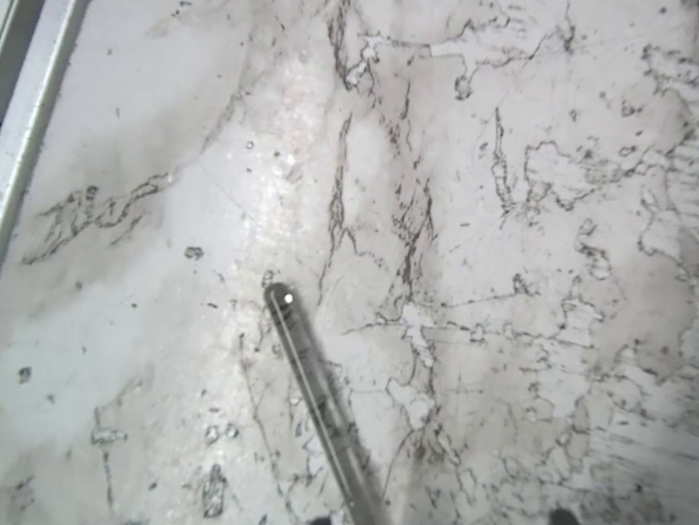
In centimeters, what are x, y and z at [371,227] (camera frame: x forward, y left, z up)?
(13.6, -0.7, 0.9)

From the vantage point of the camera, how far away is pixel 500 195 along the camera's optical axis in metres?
0.13

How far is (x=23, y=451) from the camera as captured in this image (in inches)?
5.72

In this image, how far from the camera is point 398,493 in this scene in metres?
0.13

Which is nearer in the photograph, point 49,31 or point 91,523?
point 91,523

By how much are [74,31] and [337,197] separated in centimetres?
8.8

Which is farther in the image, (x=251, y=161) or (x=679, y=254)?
(x=251, y=161)

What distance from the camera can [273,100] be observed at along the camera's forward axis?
146 mm

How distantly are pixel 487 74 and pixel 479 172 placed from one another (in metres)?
0.03

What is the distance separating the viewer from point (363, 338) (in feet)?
0.44

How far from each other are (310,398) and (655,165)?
0.344 ft

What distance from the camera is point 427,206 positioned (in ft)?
0.44

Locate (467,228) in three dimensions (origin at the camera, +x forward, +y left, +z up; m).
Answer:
(0.131, -0.031, 0.008)

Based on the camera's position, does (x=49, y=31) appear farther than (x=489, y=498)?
Yes

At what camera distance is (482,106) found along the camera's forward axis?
0.14 meters

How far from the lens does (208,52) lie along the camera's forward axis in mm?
151

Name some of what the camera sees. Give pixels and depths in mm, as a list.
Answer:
- thin rod (331, 426): 131 mm

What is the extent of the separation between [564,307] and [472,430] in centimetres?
3.7
